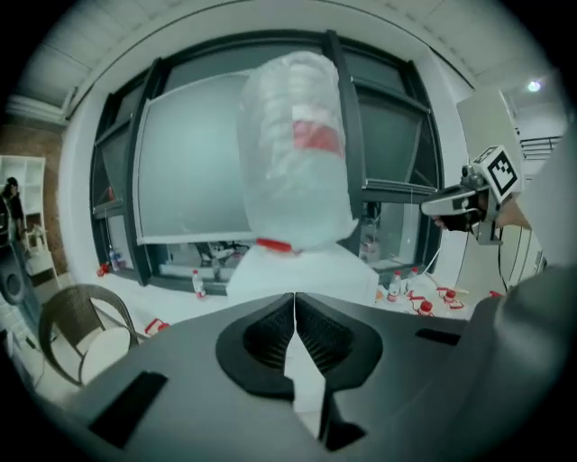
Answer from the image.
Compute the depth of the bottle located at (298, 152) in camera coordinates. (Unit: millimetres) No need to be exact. 224 mm
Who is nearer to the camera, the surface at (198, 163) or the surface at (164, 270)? the surface at (198, 163)
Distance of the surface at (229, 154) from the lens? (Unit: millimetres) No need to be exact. 768 mm
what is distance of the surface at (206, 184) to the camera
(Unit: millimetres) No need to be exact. 796 mm
